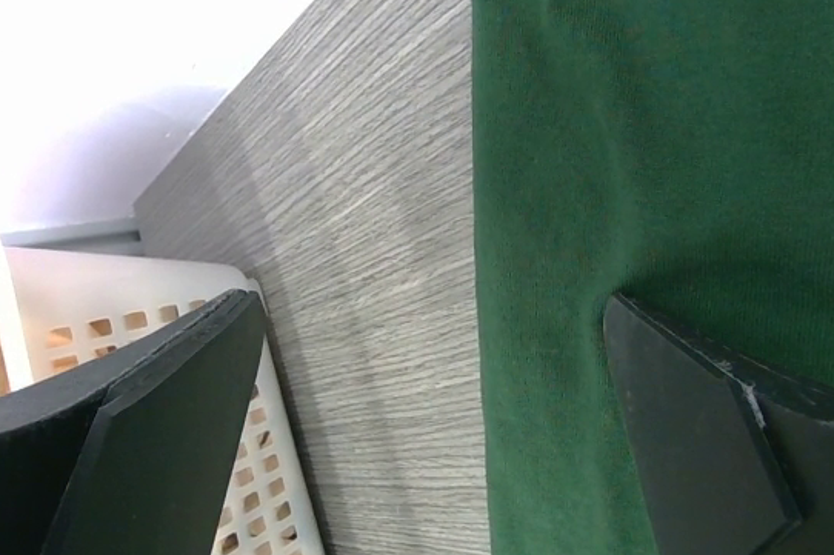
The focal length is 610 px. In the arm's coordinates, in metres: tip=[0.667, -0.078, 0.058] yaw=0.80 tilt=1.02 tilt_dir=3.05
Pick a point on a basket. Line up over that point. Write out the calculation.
Basket: pixel (73, 308)
Spot straight below the gripper: (504, 283)
Offset right in the image ~ -0.140 m
Offset up in the image ~ -0.022 m
Image right, in the arm's axes = (cos(yaw), sin(yaw)) = (cos(0.80), sin(0.80)) = (0.697, 0.717)
Image up, in the arm's axes = (-sin(yaw), cos(yaw)) = (-0.717, 0.697)
Move = offset right * image right + offset up * image up = -0.140 * (0.697, 0.717) + (-0.022) * (-0.717, 0.697) = (-0.082, -0.116) m
Goal = tip + move = (0.667, -0.078) + (-0.082, -0.116) = (0.585, -0.194) m
Distance to move = sqrt((-0.082)**2 + (-0.116)**2) = 0.142 m
Lined up before the move (within 0.02 m)? 0.142 >= 0.02, so no
